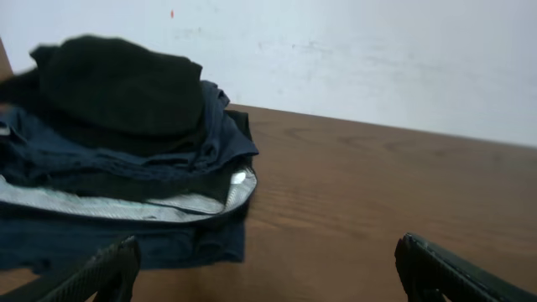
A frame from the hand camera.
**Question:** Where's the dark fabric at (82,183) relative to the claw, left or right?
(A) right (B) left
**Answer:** (B)

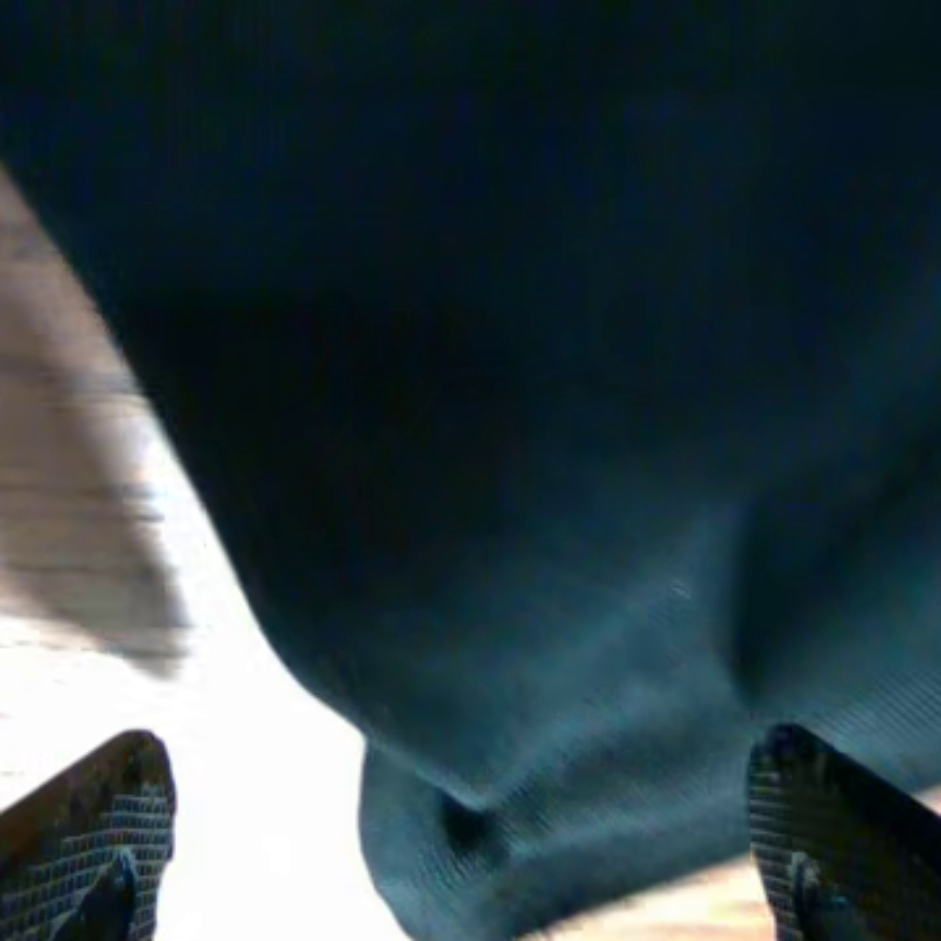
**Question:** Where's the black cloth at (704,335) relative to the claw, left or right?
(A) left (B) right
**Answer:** (B)

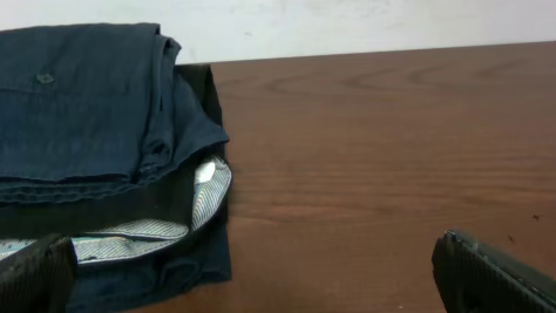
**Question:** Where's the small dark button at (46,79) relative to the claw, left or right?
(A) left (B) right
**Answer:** (A)

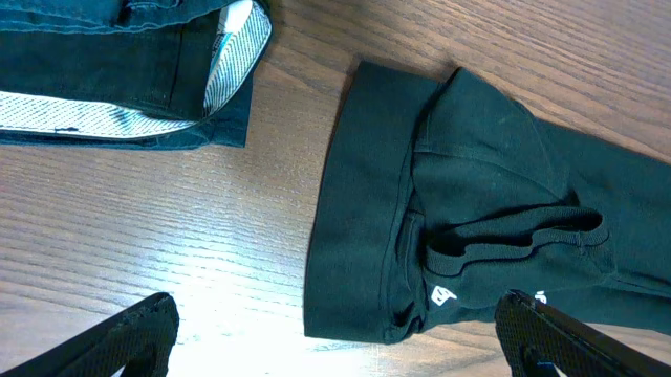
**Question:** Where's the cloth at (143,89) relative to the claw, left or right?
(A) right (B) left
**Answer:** (B)

